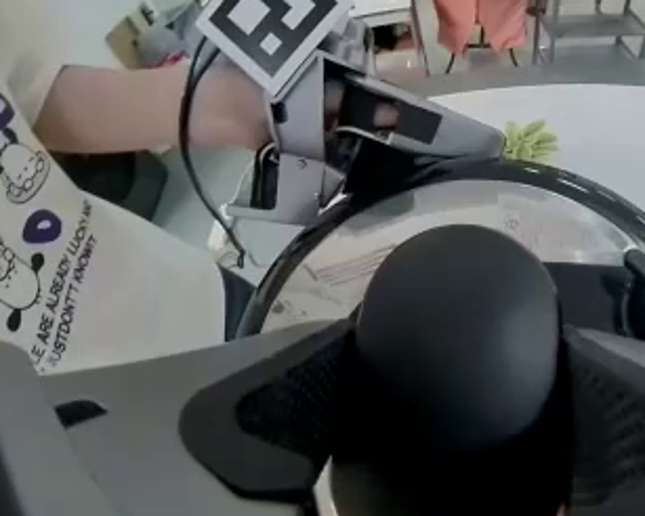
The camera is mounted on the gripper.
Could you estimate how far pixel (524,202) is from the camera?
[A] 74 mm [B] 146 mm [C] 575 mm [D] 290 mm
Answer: B
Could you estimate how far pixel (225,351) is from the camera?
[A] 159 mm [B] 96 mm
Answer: B
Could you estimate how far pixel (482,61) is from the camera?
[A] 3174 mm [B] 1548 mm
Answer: B
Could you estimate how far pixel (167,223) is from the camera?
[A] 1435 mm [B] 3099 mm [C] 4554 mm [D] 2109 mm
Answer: D
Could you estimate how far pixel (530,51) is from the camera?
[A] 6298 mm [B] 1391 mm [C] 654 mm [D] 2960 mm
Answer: B
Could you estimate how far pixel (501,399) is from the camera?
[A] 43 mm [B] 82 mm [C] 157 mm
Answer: B
